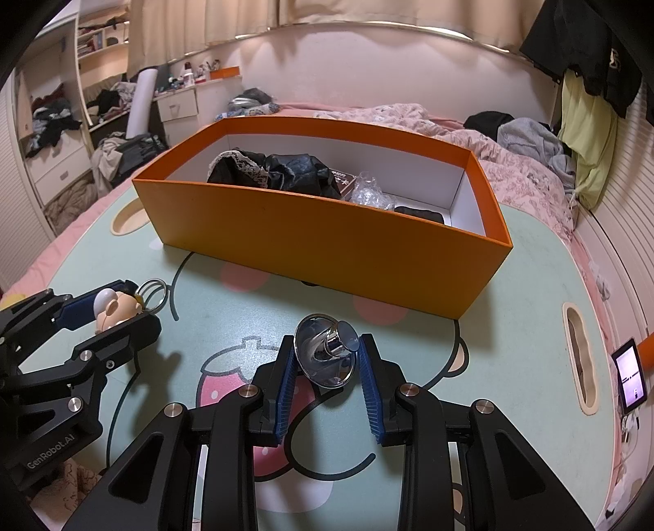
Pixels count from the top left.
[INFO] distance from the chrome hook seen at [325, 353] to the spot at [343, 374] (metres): 0.015
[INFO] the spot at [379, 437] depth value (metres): 0.066
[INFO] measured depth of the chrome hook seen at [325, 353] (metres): 0.113
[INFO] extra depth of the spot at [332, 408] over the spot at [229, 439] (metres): 0.059
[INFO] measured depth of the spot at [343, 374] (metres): 0.115
